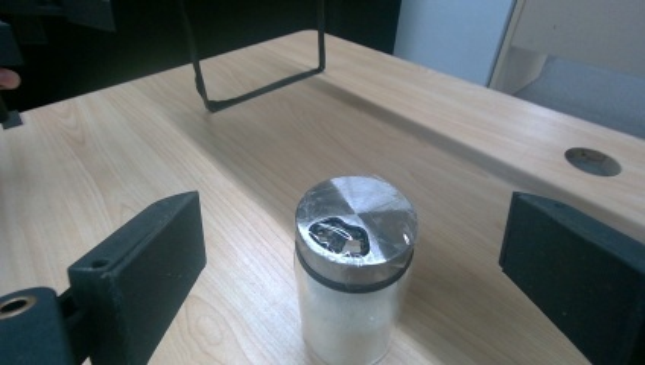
For this image, determine the depth of the shelf at (241, 99).
Options: 54.7 cm | 92.7 cm | 156.9 cm
54.7 cm
What's the distance from my viewpoint to the surface at (501, 104)?
Options: 17.8 cm | 52.0 cm | 25.4 cm | 36.4 cm
52.0 cm
Looking at this photo, what's the depth of the surface at (607, 201)?
Options: 58.5 cm | 34.4 cm
34.4 cm
What is the distance between the camera and the surface at (432, 177)?
Options: 38.3 cm | 20.3 cm
38.3 cm
So how far away from us is the surface at (312, 177) in this picture?
Options: 23.7 cm | 14.5 cm | 63.5 cm | 38.8 cm
38.8 cm
